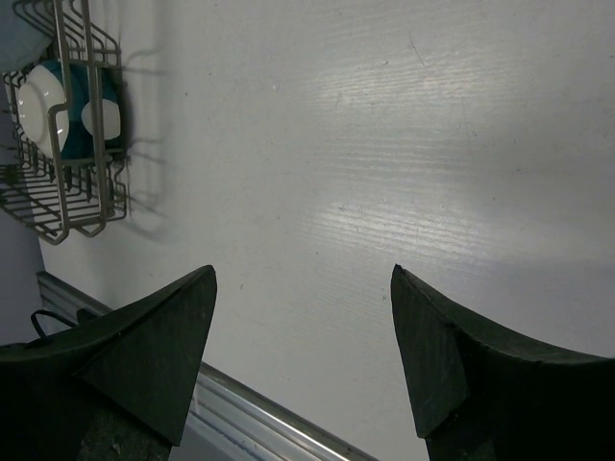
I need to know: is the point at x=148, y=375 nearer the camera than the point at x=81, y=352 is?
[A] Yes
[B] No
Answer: B
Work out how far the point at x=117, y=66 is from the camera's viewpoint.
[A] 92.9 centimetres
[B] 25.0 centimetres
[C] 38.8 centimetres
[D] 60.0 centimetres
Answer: C
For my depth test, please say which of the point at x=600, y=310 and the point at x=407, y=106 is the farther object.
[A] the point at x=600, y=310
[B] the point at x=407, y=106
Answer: B
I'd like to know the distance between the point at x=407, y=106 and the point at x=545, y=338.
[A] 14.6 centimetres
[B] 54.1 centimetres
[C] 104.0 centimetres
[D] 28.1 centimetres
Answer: A
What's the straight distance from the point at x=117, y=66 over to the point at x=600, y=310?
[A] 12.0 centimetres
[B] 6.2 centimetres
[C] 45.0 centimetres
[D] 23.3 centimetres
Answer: C
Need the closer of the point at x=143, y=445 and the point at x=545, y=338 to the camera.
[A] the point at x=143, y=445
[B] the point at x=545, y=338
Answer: A
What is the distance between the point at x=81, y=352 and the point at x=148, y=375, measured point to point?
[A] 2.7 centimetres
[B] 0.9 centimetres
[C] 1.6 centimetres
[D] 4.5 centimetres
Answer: A
